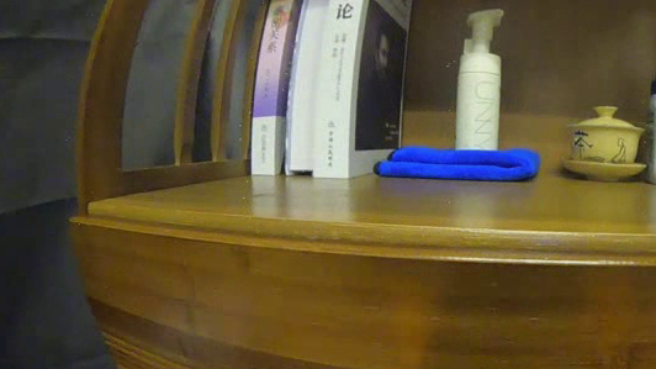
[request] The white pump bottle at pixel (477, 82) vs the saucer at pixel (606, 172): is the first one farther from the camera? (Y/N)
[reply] Y
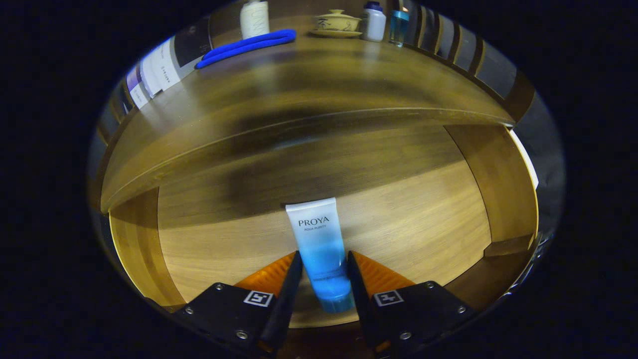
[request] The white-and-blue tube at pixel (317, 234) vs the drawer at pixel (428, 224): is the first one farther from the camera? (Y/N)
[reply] N
